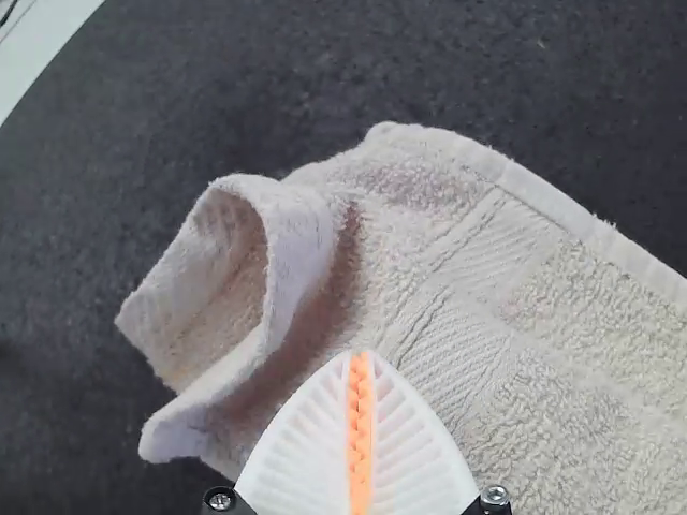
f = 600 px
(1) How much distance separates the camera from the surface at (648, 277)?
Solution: ~16.2 centimeters.
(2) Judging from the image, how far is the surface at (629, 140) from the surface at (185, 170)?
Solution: ~19.7 centimeters.
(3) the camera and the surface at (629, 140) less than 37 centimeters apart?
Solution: Yes.
